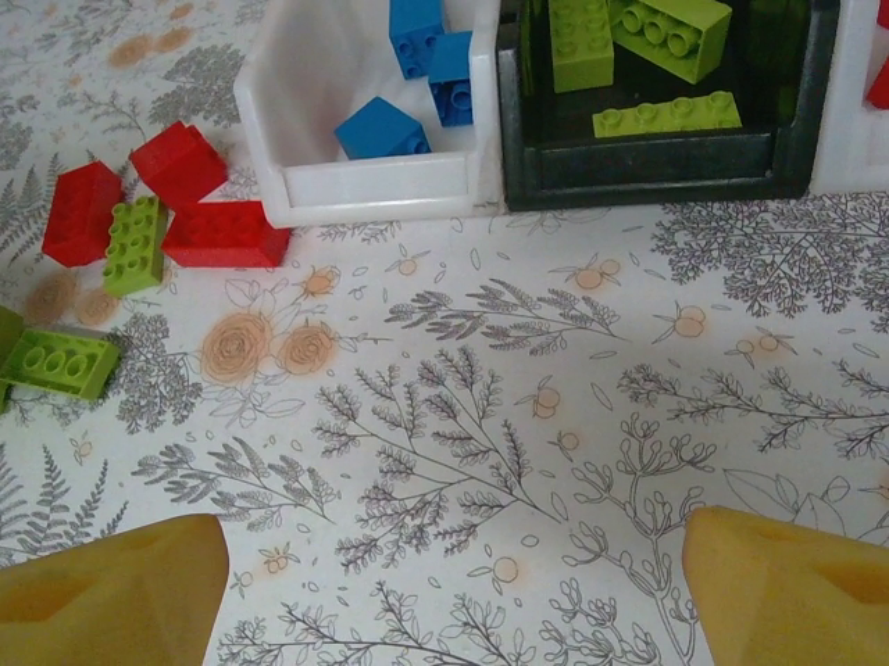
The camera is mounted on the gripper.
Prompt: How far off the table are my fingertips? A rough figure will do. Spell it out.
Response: twelve centimetres

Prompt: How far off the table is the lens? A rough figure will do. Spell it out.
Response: twenty-two centimetres

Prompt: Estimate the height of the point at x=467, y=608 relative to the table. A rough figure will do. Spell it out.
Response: zero centimetres

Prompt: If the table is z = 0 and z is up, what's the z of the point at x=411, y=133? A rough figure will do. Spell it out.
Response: three centimetres

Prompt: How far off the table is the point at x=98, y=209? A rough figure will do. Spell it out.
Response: two centimetres

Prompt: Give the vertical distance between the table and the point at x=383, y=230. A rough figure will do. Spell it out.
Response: zero centimetres

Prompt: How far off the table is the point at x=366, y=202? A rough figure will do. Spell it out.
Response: three centimetres

